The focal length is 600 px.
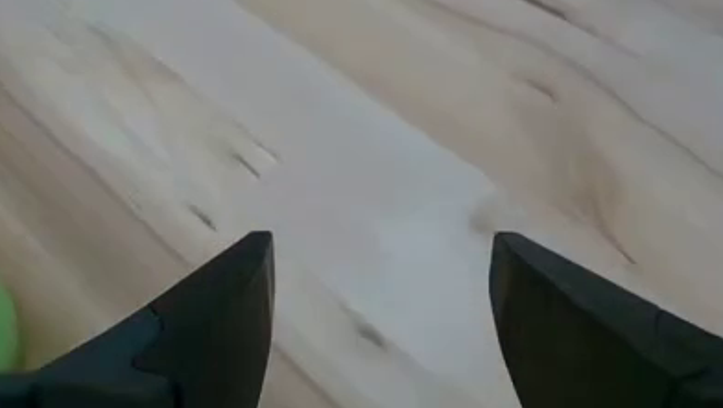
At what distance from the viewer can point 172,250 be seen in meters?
0.226

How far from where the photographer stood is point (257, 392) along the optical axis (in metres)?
0.093

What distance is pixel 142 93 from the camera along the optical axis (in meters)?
0.253

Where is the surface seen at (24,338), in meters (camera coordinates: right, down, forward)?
(-0.124, 0.050, 0.217)

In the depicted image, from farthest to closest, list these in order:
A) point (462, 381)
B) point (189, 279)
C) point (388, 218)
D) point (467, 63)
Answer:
point (467, 63)
point (388, 218)
point (462, 381)
point (189, 279)

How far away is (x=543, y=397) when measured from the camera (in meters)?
0.088

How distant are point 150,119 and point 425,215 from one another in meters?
0.122

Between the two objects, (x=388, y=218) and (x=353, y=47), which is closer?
(x=388, y=218)

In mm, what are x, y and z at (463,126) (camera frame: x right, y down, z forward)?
(40, -31, 239)

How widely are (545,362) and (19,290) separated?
0.208 metres

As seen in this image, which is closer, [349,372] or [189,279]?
[189,279]

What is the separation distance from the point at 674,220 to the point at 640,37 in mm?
81

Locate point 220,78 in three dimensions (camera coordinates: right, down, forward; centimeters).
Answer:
(-6.1, -5.4, 25.4)

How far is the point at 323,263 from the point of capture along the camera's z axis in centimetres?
22.1

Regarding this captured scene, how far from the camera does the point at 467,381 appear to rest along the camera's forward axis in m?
0.204

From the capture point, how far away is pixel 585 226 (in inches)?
8.72

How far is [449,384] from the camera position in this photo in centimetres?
20.4

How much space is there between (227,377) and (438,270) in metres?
0.148

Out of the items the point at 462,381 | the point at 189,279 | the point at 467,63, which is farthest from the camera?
the point at 467,63

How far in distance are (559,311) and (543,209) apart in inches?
5.87

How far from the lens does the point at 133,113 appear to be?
0.819 feet

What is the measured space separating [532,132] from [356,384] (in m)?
0.116
